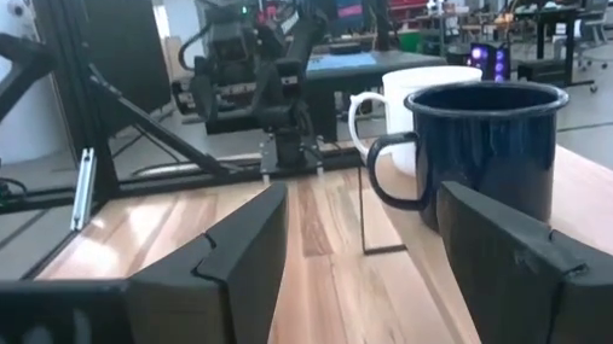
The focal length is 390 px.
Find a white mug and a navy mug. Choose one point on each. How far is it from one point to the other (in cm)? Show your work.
White mug: pixel (403, 82), depth ≈ 34.8 cm
Navy mug: pixel (484, 121), depth ≈ 22.1 cm
Gap across the image ≈ 4.2 cm
Depth gap = 34.8 − 22.1 = 12.7 cm
Total distance = √(gap across the image² + depth gap²) = √(4.2² + 12.7²) = 13.4 cm
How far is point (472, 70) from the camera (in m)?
0.358
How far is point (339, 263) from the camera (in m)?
0.492
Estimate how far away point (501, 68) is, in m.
4.332
